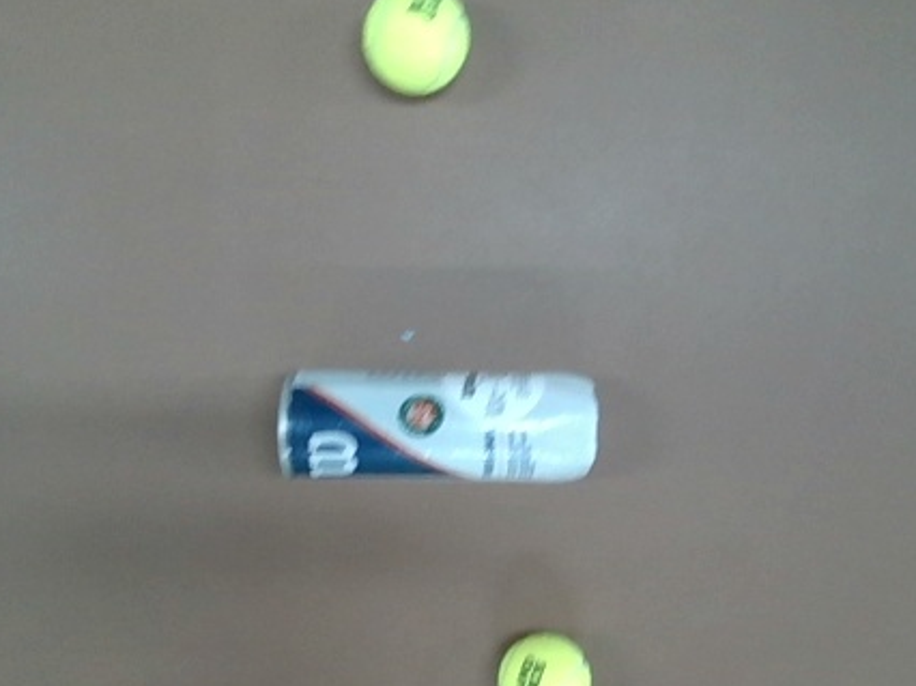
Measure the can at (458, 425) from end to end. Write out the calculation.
True size ≈ 21.0 cm
Edges: (278, 425), (596, 425)
Size in pixels = 596 - 278 = 318 px
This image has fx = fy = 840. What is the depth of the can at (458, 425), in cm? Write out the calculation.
Depth = focal length · true size / size in pixels = 840 · 21.0 / 318 = 55.5 cm
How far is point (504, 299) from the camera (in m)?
0.604
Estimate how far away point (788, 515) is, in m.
0.630
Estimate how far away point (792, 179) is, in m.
0.588
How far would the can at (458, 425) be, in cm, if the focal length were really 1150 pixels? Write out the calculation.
Depth = focal length · true size / size in pixels = 1150 · 21.0 / 318 = 75.9 cm
